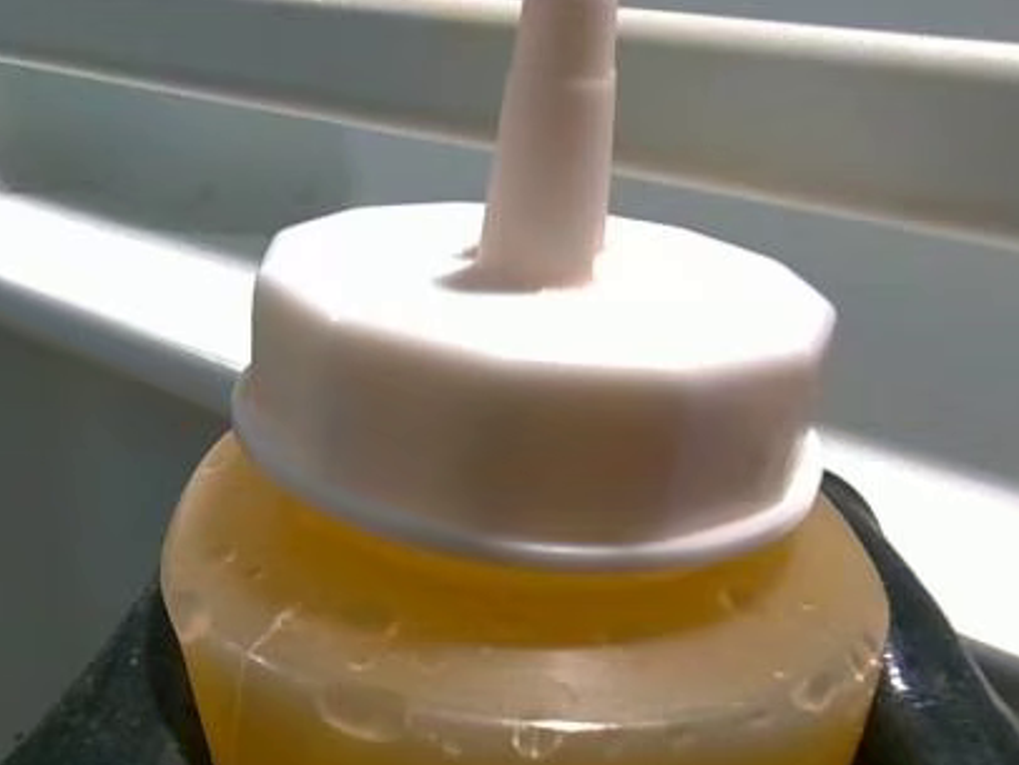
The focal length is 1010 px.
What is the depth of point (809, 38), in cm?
8.8
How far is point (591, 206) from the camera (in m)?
0.06
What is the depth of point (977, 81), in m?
0.08
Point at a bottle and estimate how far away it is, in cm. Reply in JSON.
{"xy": [530, 615], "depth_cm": 5.8}
